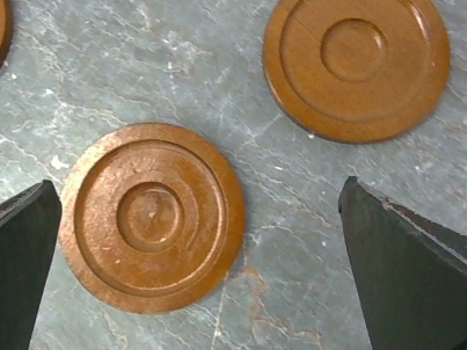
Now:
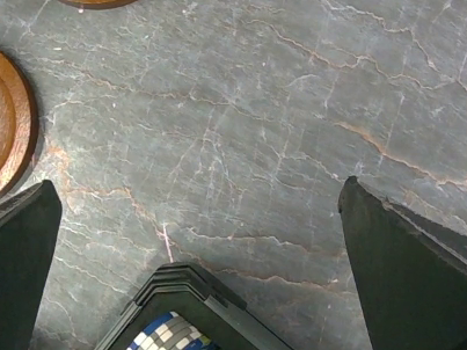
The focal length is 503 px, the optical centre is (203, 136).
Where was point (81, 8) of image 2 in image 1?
[312, 134]
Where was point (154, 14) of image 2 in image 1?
[386, 162]
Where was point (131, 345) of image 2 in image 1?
out of view
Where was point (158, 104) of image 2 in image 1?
hidden
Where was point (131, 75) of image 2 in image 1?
hidden
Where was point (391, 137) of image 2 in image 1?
out of view
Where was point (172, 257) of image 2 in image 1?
out of view
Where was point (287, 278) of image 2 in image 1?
out of view
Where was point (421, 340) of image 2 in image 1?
on the gripper
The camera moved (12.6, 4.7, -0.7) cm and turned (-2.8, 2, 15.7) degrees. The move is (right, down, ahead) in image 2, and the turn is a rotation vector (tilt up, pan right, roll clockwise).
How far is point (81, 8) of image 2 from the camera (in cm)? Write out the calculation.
In image 1: (312, 134)
Lens distortion: small
Without the rotation = (312, 134) rotated by (2.8, -2, -15.7) degrees = (286, 83)
Shift in x = 286 - 81 = 205 px
Pixels from centre = 286 - 203 = 83 px
Depth = (focal length * move right - pixels from centre * move ahead) / shift = (503 * 12.6 - 83 * (-0.7)) / 205 = (6337.8 - (-58.1)) / 205 = 6395.9 / 205 = 31.2 cm
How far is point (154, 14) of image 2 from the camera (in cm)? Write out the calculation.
In image 1: (386, 162)
Lens distortion: small
Without the rotation = (386, 162) rotated by (2.8, -2, -15.7) degrees = (364, 90)
Shift in x = 364 - 154 = 210 px
Pixels from centre = 364 - 203 = 161 px
Depth = (focal length * move right - pixels from centre * move ahead) / shift = (503 * 12.6 - 161 * (-0.7)) / 210 = (6337.8 - (-112.7)) / 210 = 6450.5 / 210 = 30.7 cm
